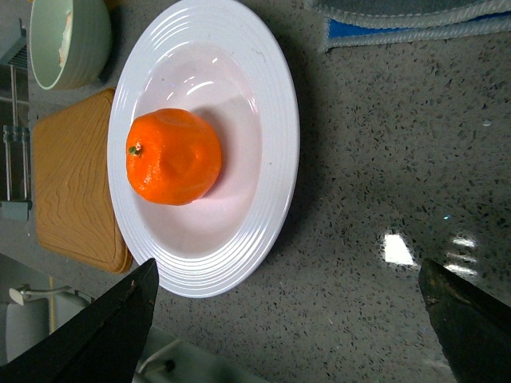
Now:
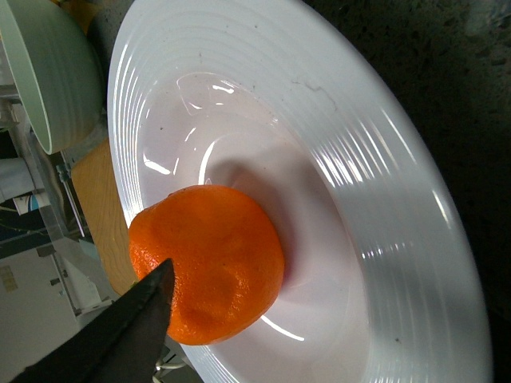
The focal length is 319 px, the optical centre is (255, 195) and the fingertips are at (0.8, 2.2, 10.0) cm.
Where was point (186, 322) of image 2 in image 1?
[161, 168]
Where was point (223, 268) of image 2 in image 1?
[190, 146]
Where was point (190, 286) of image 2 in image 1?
[169, 149]
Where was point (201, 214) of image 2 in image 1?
[183, 118]
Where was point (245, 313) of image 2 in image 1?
[195, 177]
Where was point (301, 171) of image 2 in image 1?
[244, 111]
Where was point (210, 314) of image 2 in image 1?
[176, 170]
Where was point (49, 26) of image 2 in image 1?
out of view
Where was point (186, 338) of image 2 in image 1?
[158, 178]
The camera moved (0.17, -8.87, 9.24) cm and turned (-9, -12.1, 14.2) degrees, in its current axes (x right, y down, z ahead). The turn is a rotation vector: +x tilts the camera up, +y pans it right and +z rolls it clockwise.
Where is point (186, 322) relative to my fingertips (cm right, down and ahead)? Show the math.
In image 1: (161, 168)
Lens distortion: small
Without the rotation = (161, 168) rotated by (9, 12.1, -14.2) degrees = (219, 134)
Parallax in y = 134 − 322 = -188 px
Pixels from centre = 134 − 195 = -61 px
Depth = (focal length × move down − pixels from centre × move ahead) ÷ parallax = (319 × (-8.87) − (-61) × 9.24) ÷ (-188) = (-2829.53 − (-563.64)) ÷ (-188) = -2265.89 ÷ (-188) = 12.1 cm
Right of the camera = (x − centre x) × depth ÷ focal length = (186 − 255) × 12.1 ÷ 319 = -2.6 cm
Down from the camera = (y − centre y) × depth ÷ focal length = (322 − 195) × 12.1 ÷ 319 = 4.8 cm
Offset = (right, down, depth) − fingertips = (-2.6, 4.8, 12.1) − (0.8, 2.2, 10.0) = (-3.4, 2.6, 2.1) cm
Would the fingertips close on that exact spot? no
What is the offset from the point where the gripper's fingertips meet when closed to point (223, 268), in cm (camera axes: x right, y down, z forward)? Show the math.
In image 1: (190, 146)
Lens distortion: small
Without the rotation = (190, 146) rotated by (9, 12.1, -14.2) degrees = (240, 105)
Parallax in y = 105 − 268 = -163 px
Pixels from centre = 105 − 195 = -90 px
Depth = (focal length × move down − pixels from centre × move ahead) ÷ parallax = (319 × (-8.87) − (-90) × 9.24) ÷ (-163) = (-2829.53 − (-831.6)) ÷ (-163) = -1997.93 ÷ (-163) = 12.3 cm
Right of the camera = (x − centre x) × depth ÷ focal length = (223 − 255) × 12.3 ÷ 319 = -1.2 cm
Down from the camera = (y − centre y) × depth ÷ focal length = (268 − 195) × 12.3 ÷ 319 = 2.8 cm
Offset = (right, down, depth) − fingertips = (-1.2, 2.8, 12.3) − (0.8, 2.2, 10.0) = (-2.0, 0.6, 2.3) cm
Would the fingertips close on that exact spot? no
